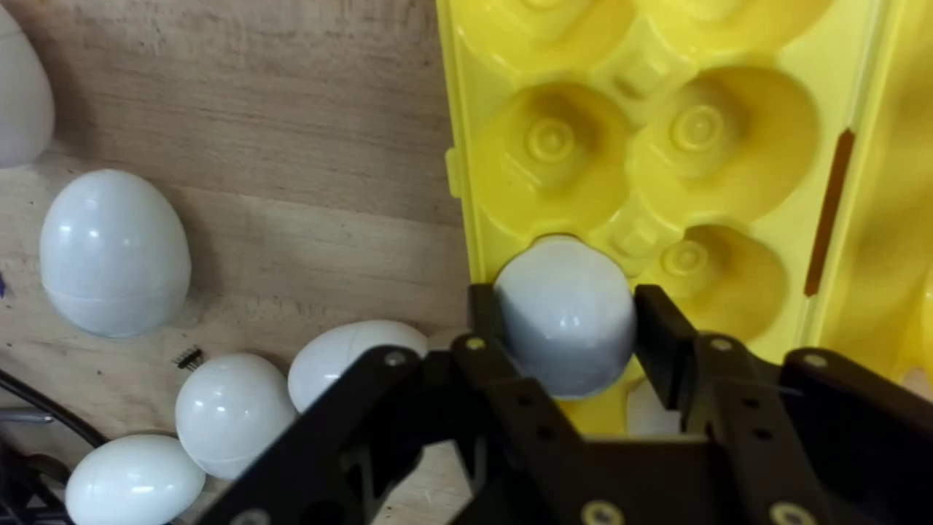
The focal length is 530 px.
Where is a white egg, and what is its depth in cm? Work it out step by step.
Position in the image: (114, 257)
Opposite edges: (115, 170), (115, 336)
Size in the image = 336 - 170 = 166 px
Physical size ≈ 5.8 cm
Depth = focal length * physical size / size in the image = 530 * 5.8 / 166 = 18.5 cm
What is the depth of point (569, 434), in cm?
8.8
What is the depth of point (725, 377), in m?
0.108
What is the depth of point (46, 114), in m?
0.176
